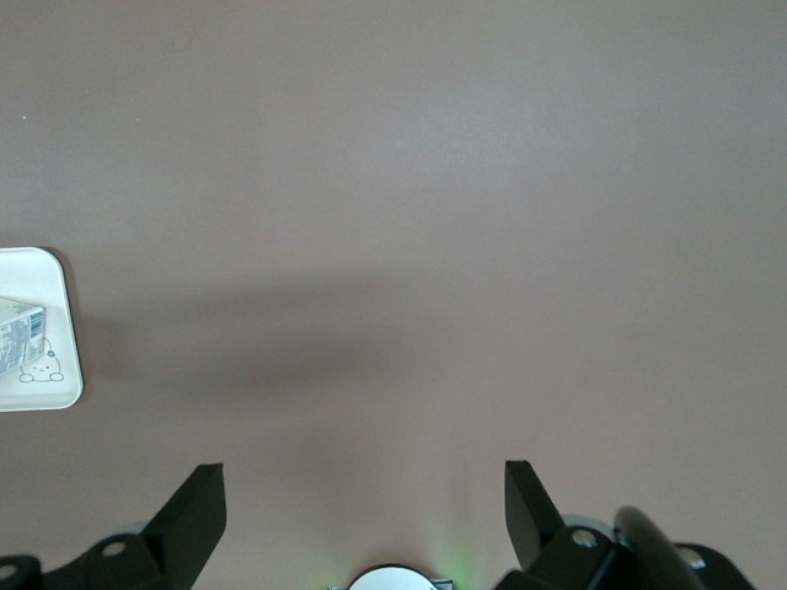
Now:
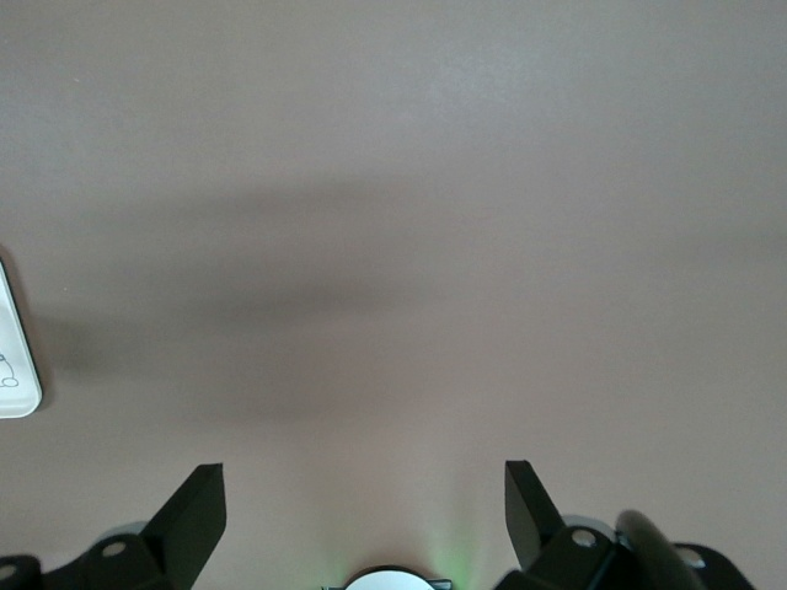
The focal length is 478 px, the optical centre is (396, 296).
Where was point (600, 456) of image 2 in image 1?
[587, 450]
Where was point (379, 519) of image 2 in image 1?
[382, 515]
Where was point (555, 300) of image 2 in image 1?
[534, 300]
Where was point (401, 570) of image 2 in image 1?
[403, 568]
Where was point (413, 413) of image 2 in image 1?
[412, 407]
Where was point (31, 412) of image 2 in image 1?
[71, 405]
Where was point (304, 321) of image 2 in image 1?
[315, 320]
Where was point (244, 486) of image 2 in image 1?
[256, 480]
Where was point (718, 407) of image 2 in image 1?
[692, 400]
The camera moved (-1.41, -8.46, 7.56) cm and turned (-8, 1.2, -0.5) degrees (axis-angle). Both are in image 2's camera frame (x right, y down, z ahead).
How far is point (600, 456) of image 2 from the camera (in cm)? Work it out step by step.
Same point in image 1: (587, 450)
Lens distortion: small
With the camera's turn undone = (587, 450) rotated by (8, -1.2, 0.5) degrees = (568, 380)
Parallax in y = 380 - 456 = -76 px
Pixels from centre = 380 - 296 = 84 px
Depth = (focal length * move down - pixels from centre * move ahead) / parallax = (478 * (-8.46) - 84 * 7.56) / (-76) = (-4043.88 - 635.04) / (-76) = -4678.92 / (-76) = 61.6 cm
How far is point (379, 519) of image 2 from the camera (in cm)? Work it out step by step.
Same point in image 1: (382, 515)
Lens distortion: small
With the camera's turn undone = (382, 515) rotated by (8, -1.2, 0.5) degrees = (371, 439)
Parallax in y = 439 - 519 = -80 px
Pixels from centre = 439 - 296 = 143 px
Depth = (focal length * move down - pixels from centre * move ahead) / parallax = (478 * (-8.46) - 143 * 7.56) / (-80) = (-4043.88 - 1081.08) / (-80) = -5124.96 / (-80) = 64.1 cm
